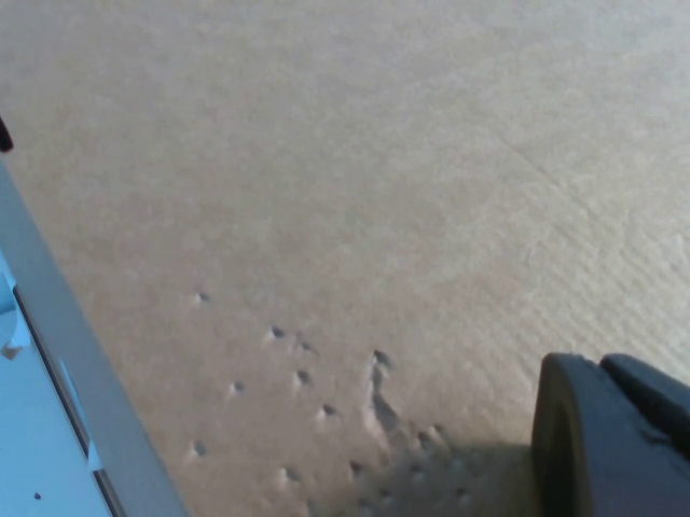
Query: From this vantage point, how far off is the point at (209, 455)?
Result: 10.6 centimeters
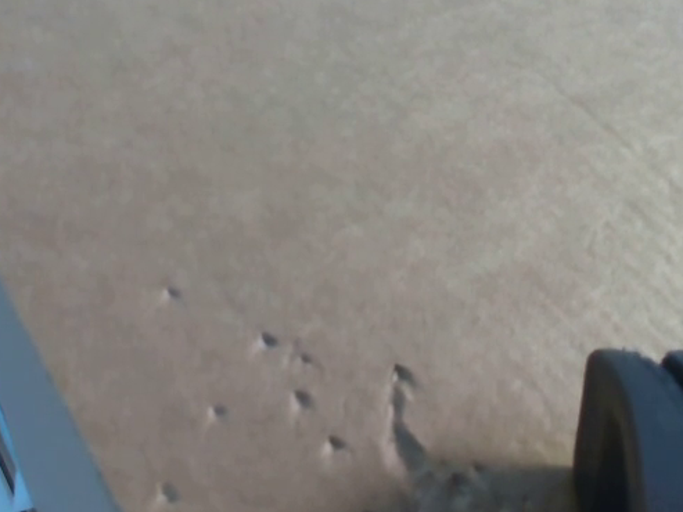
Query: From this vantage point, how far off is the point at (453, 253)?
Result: 13.7 centimeters
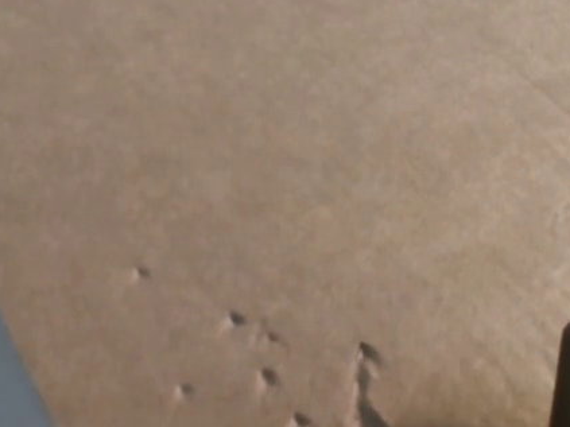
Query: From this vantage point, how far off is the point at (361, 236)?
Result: 13.4 centimeters
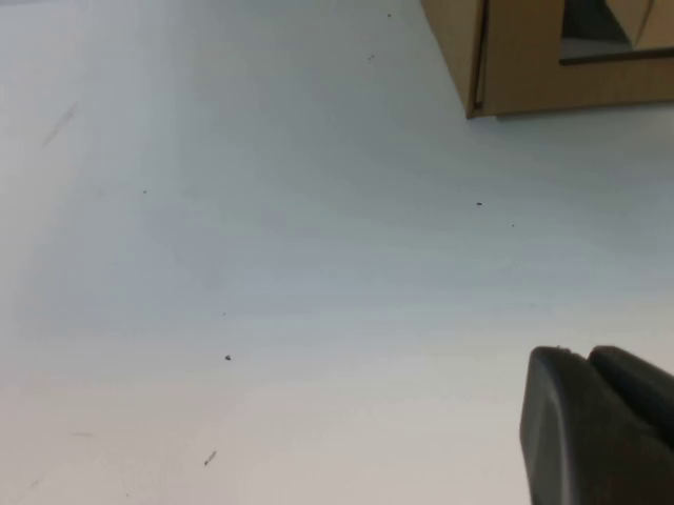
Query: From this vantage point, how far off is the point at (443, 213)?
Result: 28.3 centimeters
